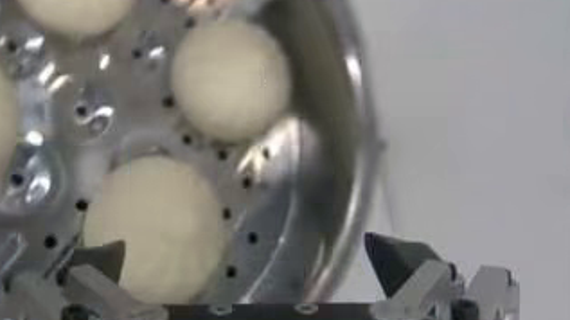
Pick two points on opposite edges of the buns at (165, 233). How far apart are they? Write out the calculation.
Physical span ~ 7.0 cm
Endpoints: (110, 173), (209, 282)
Span in pixels = sqrt((209 - 110)**2 + (282 - 173)**2) = 147 px
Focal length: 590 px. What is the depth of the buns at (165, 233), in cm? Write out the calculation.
Depth = focal length * physical span / span in pixels = 590 * 7.0 / 147 = 28.1 cm
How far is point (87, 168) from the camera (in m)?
0.322
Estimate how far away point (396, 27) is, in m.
0.544
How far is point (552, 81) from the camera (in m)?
0.450
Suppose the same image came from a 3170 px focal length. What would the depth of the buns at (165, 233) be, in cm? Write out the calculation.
Depth = focal length * physical span / span in pixels = 3170 * 7.0 / 147 = 151.0 cm
